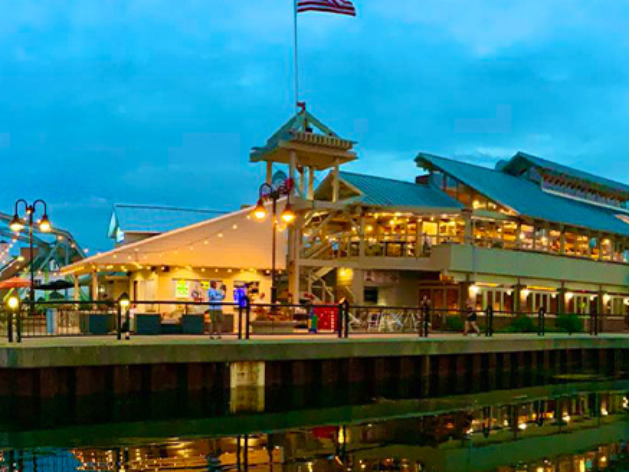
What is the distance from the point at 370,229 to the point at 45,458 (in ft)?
99.7

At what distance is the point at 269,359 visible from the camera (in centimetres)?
2268

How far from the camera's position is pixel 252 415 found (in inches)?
799

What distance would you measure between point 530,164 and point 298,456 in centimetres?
4553

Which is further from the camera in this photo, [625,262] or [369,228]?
[625,262]

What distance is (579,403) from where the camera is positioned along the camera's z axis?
24.0 meters

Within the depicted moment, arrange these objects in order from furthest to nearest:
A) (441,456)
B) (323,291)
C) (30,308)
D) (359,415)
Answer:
(323,291) > (30,308) > (359,415) > (441,456)

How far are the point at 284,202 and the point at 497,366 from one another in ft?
40.9

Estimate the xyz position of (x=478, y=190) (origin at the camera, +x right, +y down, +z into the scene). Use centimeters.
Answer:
(915, -253, 4780)

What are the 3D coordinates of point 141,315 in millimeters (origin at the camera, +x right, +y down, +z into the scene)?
(-5111, 2364, 25401)

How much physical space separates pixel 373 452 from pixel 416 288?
30.1 m

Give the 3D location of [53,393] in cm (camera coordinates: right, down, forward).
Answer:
(-619, 374, 2039)

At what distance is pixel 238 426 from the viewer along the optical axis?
18639mm

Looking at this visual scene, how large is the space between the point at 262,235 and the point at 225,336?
11343mm

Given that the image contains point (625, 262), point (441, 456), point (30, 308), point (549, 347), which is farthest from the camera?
point (625, 262)

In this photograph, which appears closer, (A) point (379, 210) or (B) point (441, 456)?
(B) point (441, 456)

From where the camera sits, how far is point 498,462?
15181 millimetres

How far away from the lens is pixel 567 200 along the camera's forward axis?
58549 mm

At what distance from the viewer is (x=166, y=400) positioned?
2105 cm

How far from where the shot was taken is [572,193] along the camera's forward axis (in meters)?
59.8

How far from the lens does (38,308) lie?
29.8 meters

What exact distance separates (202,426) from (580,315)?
27166 millimetres

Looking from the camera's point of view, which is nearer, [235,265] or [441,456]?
[441,456]
